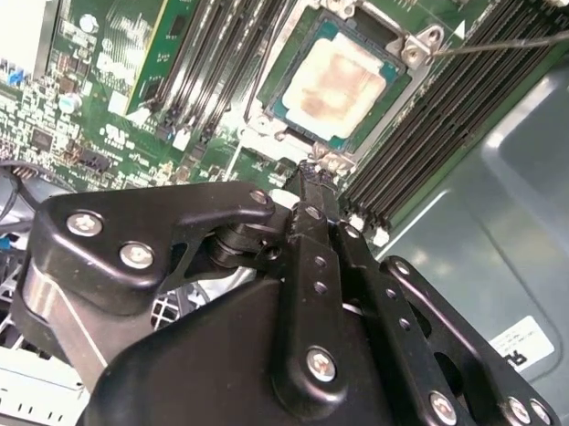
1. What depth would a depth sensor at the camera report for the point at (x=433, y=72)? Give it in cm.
18.6
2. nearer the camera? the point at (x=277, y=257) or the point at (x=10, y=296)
point at (x=277, y=257)
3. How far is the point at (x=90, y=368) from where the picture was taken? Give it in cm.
6.1
